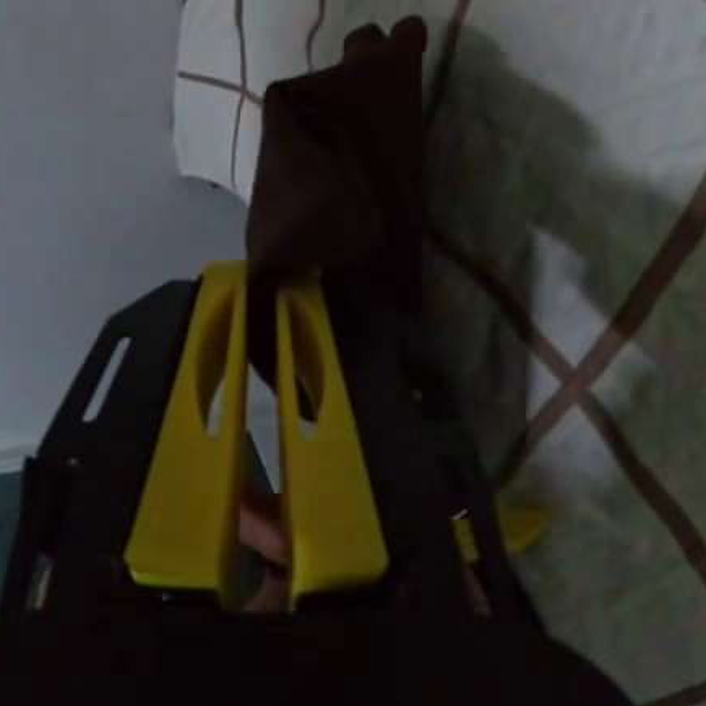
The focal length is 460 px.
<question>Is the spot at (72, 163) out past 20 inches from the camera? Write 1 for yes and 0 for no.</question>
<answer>1</answer>
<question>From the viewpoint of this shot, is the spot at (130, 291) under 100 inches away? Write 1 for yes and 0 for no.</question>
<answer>1</answer>
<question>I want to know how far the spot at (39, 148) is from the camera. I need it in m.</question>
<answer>0.838 metres</answer>
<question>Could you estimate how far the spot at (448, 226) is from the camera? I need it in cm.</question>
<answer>36.9 centimetres</answer>
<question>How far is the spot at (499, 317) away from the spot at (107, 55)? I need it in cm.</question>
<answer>101.4 centimetres</answer>
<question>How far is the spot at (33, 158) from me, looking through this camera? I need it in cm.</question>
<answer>84.4 centimetres</answer>
